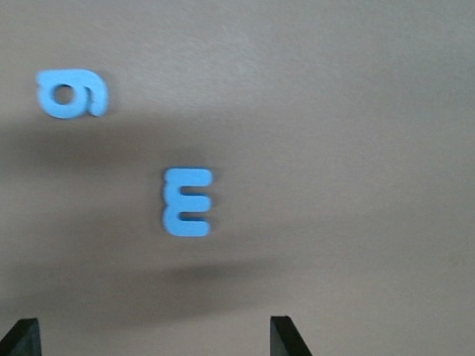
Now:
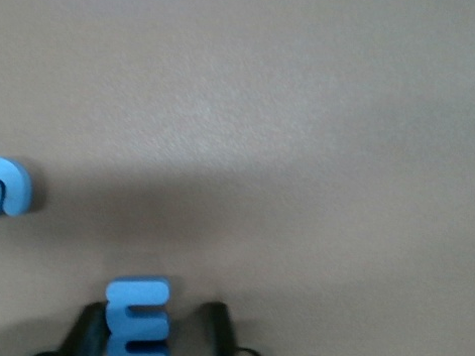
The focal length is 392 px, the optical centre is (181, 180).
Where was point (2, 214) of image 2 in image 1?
[88, 114]
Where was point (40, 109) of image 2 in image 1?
[117, 32]
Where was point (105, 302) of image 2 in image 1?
[163, 183]
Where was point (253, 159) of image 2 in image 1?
[278, 81]
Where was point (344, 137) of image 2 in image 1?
[348, 67]
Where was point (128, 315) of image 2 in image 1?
[180, 193]
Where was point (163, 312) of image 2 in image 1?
[207, 191]
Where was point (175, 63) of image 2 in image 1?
[224, 0]
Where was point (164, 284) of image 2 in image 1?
[209, 172]
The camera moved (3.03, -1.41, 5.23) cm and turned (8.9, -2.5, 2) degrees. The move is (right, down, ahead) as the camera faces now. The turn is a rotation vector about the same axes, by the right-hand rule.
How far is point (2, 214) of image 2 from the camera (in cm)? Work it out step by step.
Match in image 1: (88, 114)
Lens distortion: small
With the camera's turn undone = (88, 114) rotated by (-8.9, 2.5, -2) degrees = (106, 179)
Parallax in x = 106 − 2 = 104 px
Pixels from centre = 106 − 181 = -75 px
Depth = (focal length × move right − pixels from centre × move ahead) / parallax = (392 × 3.03 − (-75) × 5.23) / 104 = (1187.76 − (-392.25)) / 104 = 1580.01 / 104 = 15.2 cm
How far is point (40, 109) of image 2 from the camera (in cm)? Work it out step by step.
Match in image 1: (117, 32)
Lens distortion: small
With the camera's turn undone = (117, 32) rotated by (-8.9, 2.5, -2) degrees = (133, 101)
Parallax in x = 133 − 40 = 93 px
Pixels from centre = 133 − 181 = -48 px
Depth = (focal length × move right − pixels from centre × move ahead) / parallax = (392 × 3.03 − (-48) × 5.23) / 93 = (1187.76 − (-251.04)) / 93 = 1438.8 / 93 = 15.5 cm
